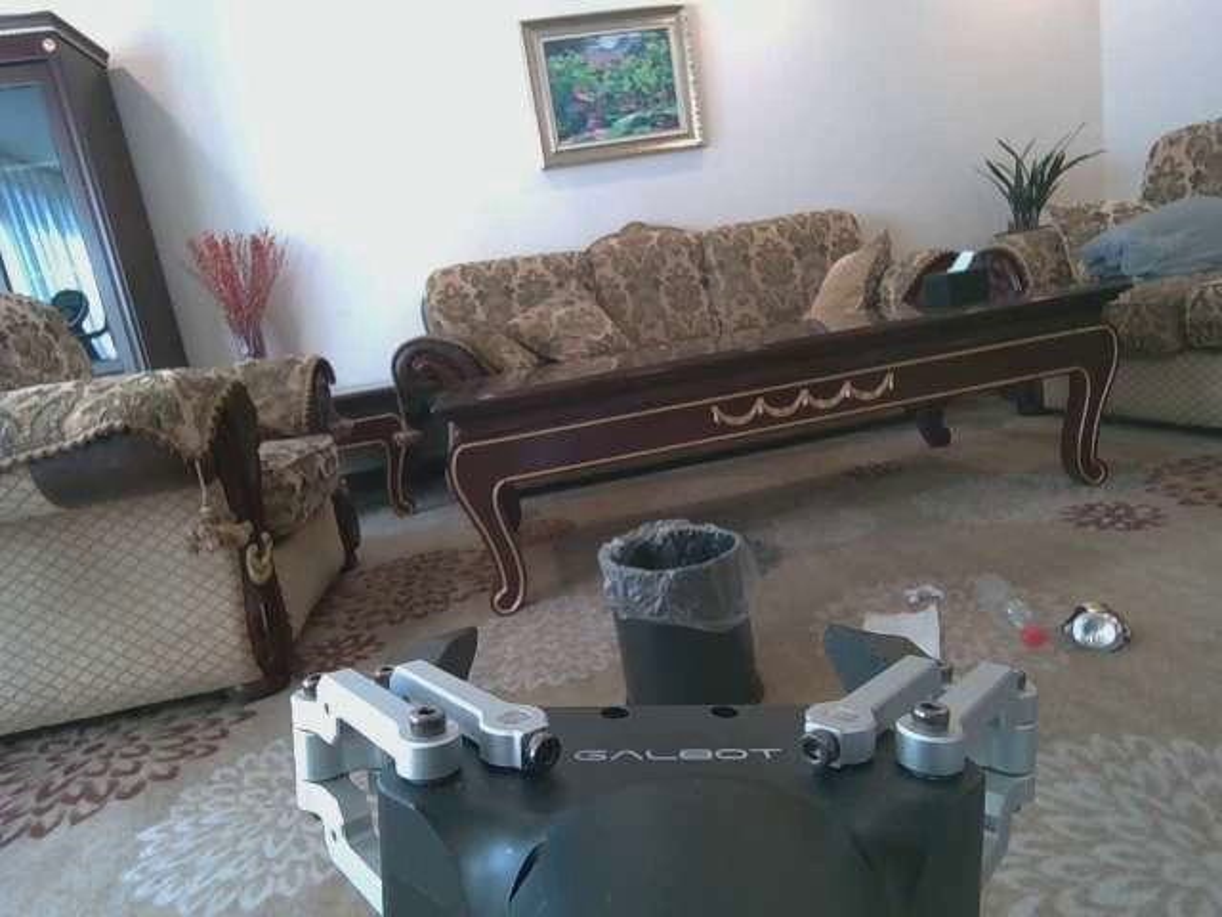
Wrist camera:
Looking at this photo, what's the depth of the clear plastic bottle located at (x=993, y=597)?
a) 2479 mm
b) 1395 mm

b) 1395 mm

